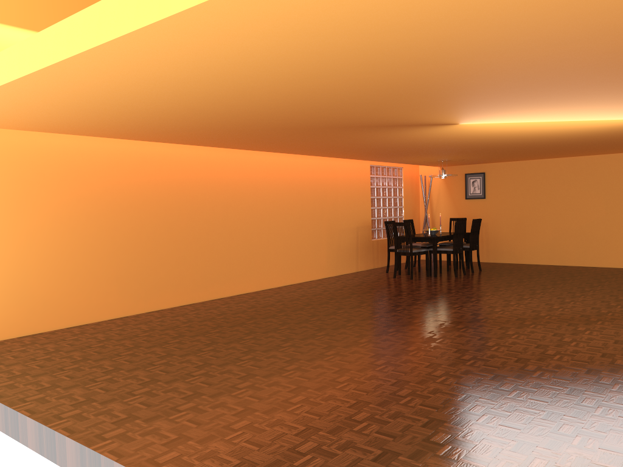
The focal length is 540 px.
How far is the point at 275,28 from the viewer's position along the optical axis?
2021 mm

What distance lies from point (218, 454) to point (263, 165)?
4.98 metres

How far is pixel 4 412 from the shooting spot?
2985 mm

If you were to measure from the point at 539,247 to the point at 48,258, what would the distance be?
7.28 meters

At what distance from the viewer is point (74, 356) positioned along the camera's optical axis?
3.97m

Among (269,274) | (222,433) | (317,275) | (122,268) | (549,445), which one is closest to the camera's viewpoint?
(549,445)

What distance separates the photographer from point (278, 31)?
6.77 feet

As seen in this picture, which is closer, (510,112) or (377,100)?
(377,100)

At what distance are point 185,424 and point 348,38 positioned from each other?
76.2 inches

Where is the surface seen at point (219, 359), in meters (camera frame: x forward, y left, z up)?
(3.76, 0.64, -0.88)

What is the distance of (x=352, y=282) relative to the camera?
24.3ft

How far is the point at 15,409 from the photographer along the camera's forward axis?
2.90 metres

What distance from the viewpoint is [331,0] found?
5.79ft

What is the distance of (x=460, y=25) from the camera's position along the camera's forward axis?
2.05 metres

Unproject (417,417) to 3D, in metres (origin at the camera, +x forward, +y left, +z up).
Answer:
(2.64, -0.52, -0.90)

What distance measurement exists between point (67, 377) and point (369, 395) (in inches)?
76.3

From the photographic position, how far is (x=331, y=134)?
5.03 m

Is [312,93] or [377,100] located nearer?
[312,93]

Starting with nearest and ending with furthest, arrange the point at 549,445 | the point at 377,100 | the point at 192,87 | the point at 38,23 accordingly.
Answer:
the point at 549,445 → the point at 192,87 → the point at 377,100 → the point at 38,23

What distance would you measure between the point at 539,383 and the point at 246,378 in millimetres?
1716

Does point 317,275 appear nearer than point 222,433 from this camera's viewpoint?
No

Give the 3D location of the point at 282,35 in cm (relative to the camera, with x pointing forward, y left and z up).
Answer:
(211, 11, 77)

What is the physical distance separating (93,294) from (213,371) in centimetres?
224
